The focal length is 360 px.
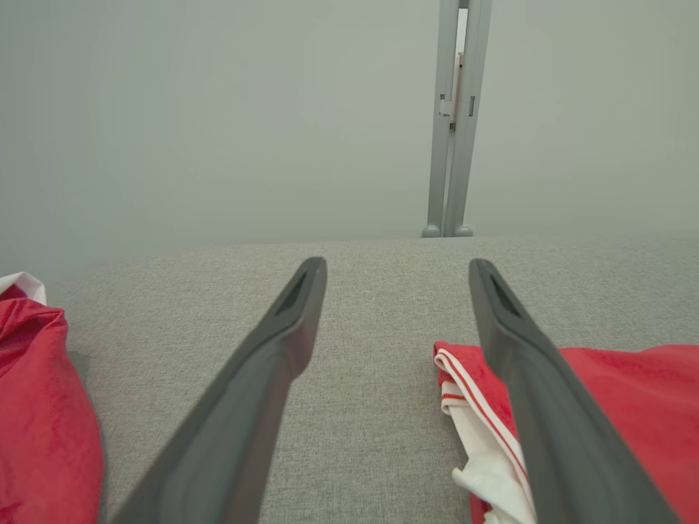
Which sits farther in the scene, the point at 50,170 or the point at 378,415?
the point at 50,170

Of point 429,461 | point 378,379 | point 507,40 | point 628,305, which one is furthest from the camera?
point 507,40

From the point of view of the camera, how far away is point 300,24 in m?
0.57

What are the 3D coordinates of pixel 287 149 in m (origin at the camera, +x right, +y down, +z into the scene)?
(-0.116, -0.213, 0.678)

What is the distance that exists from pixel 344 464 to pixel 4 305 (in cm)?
25.3

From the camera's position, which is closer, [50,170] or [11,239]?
[50,170]

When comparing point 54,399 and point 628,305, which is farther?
point 628,305

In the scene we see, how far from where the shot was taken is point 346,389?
245 mm

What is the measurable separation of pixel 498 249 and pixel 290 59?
1.540 ft

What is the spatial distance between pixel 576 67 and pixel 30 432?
2.657 feet

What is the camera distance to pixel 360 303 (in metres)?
0.32

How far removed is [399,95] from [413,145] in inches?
3.66

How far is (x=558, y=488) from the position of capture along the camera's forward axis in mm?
53

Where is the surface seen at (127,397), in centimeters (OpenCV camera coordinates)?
(-15.0, 9.2, 25.6)

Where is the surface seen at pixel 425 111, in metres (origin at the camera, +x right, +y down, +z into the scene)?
(0.140, -0.277, 0.634)

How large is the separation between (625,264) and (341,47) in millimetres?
532

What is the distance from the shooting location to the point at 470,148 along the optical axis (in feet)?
2.16

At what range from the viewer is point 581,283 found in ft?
1.08

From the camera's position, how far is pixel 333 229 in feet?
2.51

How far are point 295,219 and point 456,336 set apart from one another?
53.5 centimetres

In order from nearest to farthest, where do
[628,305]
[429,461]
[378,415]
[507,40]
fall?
[429,461] < [378,415] < [628,305] < [507,40]

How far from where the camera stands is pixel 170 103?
64.0cm

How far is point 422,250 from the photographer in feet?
1.34
